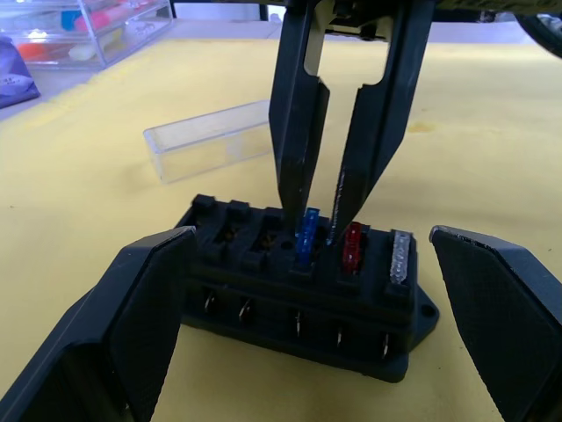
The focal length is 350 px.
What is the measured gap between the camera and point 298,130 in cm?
10.1

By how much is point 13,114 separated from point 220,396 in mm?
385

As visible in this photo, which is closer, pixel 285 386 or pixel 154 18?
pixel 285 386

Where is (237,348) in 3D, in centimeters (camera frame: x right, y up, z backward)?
(-1.4, -5.1, -12.5)

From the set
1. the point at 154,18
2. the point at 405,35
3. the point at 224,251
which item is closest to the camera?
the point at 405,35

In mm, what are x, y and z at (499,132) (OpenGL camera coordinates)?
(157, 54, -237)

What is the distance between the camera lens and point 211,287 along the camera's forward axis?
119mm

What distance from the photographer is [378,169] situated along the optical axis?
0.10 metres

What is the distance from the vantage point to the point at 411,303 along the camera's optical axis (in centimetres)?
10.4

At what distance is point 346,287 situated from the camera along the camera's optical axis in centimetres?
10.7

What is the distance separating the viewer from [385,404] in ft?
0.35

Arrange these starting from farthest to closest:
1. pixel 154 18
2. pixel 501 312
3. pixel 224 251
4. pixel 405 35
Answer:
pixel 154 18 → pixel 224 251 → pixel 405 35 → pixel 501 312

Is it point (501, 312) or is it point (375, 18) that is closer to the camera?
point (501, 312)

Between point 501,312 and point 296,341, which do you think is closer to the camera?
point 501,312

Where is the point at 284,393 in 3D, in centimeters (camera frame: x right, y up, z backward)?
(0.3, -6.0, -11.1)

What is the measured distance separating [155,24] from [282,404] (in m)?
0.66

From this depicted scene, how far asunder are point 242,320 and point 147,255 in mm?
59

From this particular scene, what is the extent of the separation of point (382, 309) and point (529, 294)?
4.7cm

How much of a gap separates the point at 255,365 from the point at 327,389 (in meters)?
0.03

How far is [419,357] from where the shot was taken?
0.12 meters

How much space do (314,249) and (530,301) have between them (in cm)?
6.8

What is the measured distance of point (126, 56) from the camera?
0.50 m

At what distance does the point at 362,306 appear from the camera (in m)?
0.10
